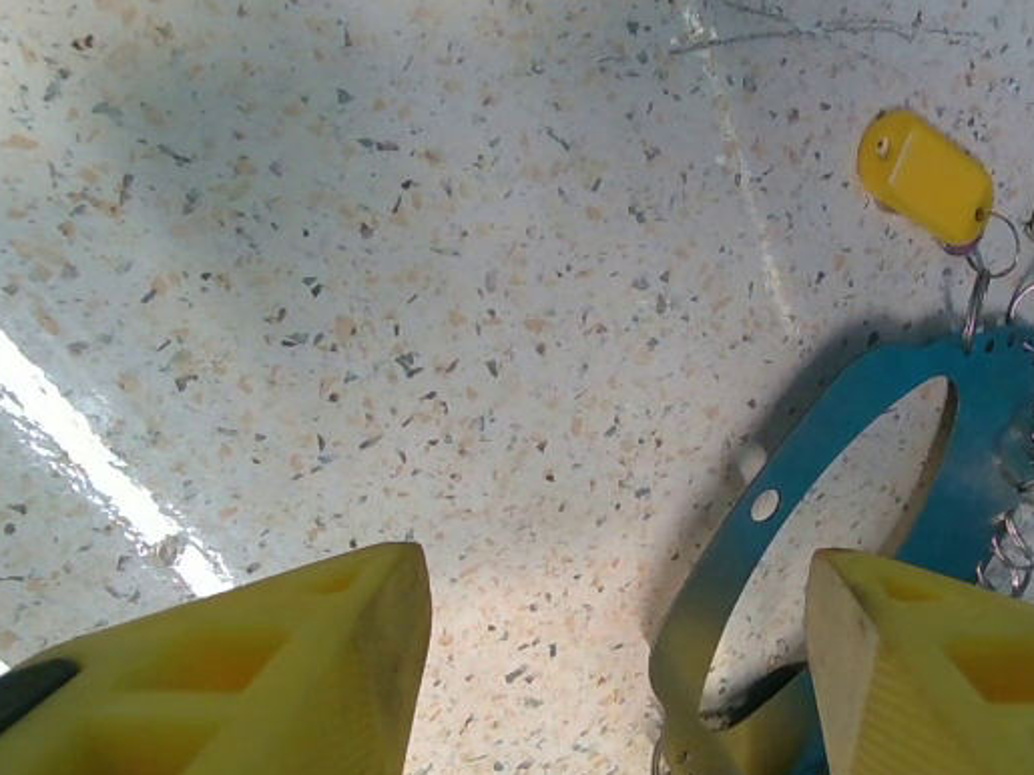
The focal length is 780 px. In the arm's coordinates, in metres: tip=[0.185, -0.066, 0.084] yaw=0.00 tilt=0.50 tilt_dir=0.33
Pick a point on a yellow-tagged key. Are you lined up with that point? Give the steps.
Yellow-tagged key: at (912, 167)
Going straight down, the gripper lands at: (445, 367)
Error right in the image ~ 0.115 m
Error up in the image ~ 0.033 m
Image right, in the arm's axes = (cos(yaw), sin(yaw)) = (cos(0.00), sin(0.00)) = (1.000, 0.000)
Image up, in the arm's axes = (-sin(yaw), cos(yaw)) = (0.000, 1.000)
Move = error right * image right + error up * image up = 0.115 * (1.000, 0.000) + 0.033 * (0.000, 1.000) = (0.115, 0.033) m
New position = tip + move = (0.185, -0.066) + (0.115, 0.033) = (0.300, -0.033) m
Length of the move = sqrt(0.115**2 + 0.033**2) = 0.120 m
Lined up (within 0.02 m)? 0.120 >= 0.02, so no
